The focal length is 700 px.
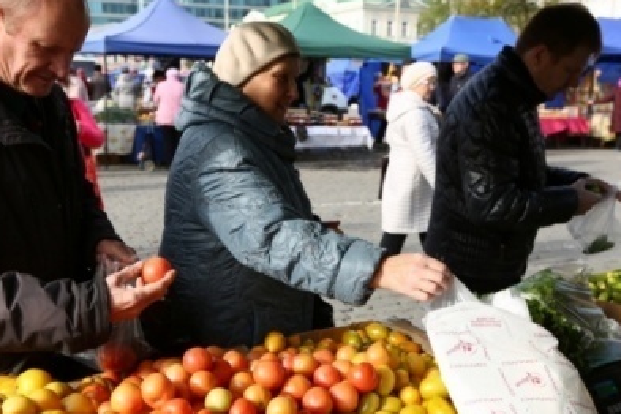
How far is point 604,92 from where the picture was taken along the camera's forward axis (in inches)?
791

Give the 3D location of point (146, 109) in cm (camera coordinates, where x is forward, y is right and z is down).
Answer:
(1492, -354, -209)

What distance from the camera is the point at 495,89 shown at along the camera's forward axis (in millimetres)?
2820

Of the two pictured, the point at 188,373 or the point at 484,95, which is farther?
the point at 484,95

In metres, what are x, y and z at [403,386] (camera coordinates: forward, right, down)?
(1.88, 0.25, 0.49)

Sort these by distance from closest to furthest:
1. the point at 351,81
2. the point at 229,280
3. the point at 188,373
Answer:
the point at 188,373 < the point at 229,280 < the point at 351,81

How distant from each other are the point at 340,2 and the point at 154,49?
208 feet

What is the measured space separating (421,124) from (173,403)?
4.04m

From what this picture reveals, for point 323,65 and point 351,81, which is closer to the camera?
point 323,65

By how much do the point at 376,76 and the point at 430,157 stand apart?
16064 millimetres

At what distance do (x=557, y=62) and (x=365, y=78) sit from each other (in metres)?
18.0

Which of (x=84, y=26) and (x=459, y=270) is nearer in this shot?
(x=84, y=26)

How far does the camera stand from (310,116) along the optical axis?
15.4m

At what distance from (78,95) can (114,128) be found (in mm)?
2549

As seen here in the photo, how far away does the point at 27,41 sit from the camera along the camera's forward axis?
1742 millimetres

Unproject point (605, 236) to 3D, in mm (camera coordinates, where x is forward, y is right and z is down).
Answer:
(3132, 1302, 131)

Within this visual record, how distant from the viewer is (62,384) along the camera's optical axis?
170 cm

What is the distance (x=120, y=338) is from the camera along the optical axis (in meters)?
1.90

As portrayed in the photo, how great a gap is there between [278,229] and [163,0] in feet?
42.1

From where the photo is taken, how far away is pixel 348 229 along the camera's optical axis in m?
7.99

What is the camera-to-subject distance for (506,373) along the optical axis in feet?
5.42

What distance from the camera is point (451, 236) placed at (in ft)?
10.1

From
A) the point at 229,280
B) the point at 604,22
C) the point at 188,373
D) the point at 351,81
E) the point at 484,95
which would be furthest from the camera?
the point at 351,81
